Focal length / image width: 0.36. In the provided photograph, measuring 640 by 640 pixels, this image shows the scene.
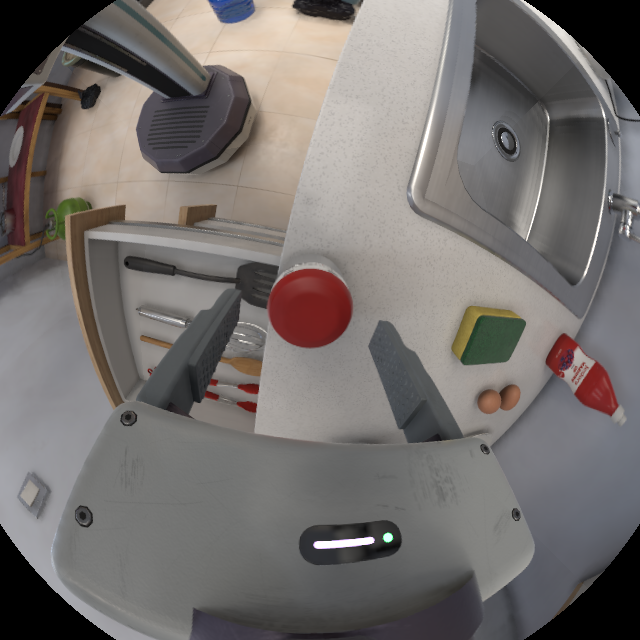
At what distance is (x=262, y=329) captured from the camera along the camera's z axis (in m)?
0.36

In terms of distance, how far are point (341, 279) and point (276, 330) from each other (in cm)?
5.8

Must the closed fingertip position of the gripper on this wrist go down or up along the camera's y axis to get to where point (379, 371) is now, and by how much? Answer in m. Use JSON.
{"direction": "down", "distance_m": 0.032}

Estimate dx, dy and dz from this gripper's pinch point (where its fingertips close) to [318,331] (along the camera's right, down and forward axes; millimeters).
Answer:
(6, 9, 13)

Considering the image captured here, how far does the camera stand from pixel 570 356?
0.23m

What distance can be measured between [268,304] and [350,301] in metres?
0.06

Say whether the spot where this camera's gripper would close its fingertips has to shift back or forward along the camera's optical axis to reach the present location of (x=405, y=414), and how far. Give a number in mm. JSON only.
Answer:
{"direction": "back", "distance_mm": 53}

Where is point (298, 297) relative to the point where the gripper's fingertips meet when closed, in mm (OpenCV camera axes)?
(-7, -13, 0)

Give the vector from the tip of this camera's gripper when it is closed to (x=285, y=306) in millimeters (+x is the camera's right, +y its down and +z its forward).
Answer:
(-16, -8, 3)

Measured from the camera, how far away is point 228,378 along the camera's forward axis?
0.44m

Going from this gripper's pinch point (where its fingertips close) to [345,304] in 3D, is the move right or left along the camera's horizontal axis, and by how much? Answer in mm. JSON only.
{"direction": "right", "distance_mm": 24}

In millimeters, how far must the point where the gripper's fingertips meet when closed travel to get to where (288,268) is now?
44

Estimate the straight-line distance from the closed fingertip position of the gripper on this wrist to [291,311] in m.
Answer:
0.01

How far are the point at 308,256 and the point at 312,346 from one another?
7.3 cm

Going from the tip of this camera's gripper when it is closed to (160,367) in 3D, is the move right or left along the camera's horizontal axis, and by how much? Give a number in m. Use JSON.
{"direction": "left", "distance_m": 0.046}

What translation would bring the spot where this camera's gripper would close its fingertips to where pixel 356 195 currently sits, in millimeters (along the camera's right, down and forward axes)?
(37, -103, 24)

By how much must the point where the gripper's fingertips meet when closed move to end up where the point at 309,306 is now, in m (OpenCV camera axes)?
(0.000, -0.008, 0.003)

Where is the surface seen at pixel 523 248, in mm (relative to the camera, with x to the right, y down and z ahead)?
(246, -87, 189)

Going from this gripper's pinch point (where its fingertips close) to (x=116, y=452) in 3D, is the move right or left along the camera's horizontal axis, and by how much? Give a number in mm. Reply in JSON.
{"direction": "left", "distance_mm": 32}

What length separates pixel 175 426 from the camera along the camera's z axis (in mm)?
37
